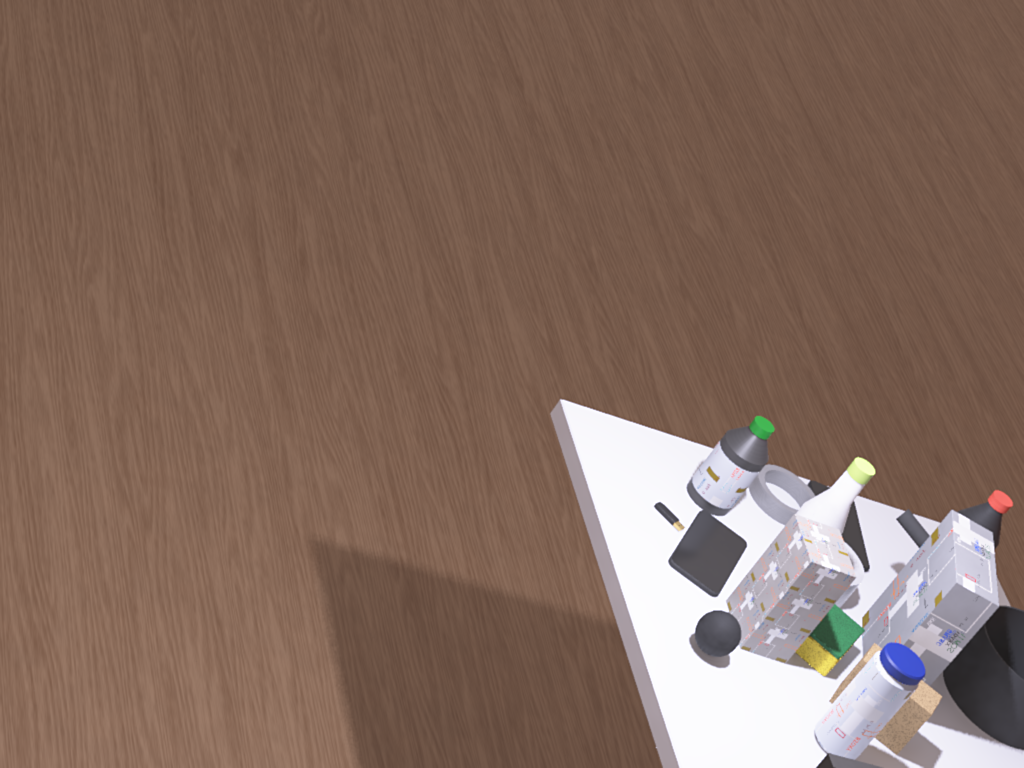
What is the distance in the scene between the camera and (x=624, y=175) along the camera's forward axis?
18.959 ft

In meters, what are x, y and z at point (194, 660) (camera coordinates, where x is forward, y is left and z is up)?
(3.832, 0.452, -0.393)

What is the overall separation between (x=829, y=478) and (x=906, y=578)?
179.5 cm

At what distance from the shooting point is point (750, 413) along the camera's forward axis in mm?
5267

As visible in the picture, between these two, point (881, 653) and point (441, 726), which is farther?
point (441, 726)

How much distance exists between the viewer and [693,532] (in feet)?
11.302

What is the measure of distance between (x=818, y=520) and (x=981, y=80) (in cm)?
430.9

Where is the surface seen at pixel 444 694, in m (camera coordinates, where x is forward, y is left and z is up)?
(4.078, 0.102, -0.470)

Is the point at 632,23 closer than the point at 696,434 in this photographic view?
No

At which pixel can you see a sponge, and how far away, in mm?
(830,640), 3361 mm

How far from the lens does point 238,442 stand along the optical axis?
4290mm

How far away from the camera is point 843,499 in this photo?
3336mm

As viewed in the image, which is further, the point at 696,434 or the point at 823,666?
the point at 696,434

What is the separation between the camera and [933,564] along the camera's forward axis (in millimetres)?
3385

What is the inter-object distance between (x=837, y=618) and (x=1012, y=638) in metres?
0.309

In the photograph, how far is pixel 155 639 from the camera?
3.822m

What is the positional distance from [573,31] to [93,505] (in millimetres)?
2563

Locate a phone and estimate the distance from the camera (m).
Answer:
[708, 553], 3.426 m

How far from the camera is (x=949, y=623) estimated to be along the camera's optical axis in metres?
3.317
